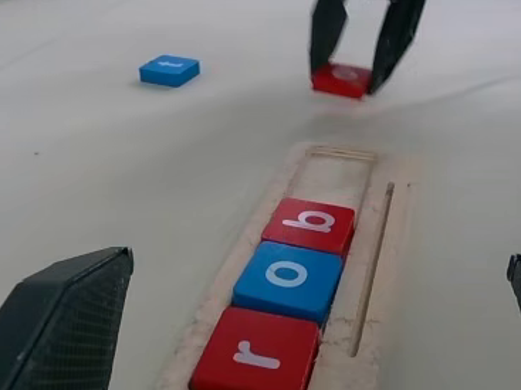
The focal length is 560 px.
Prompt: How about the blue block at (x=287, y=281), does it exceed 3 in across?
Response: nope

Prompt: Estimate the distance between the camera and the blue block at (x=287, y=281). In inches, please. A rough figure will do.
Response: Roughly 7 in.

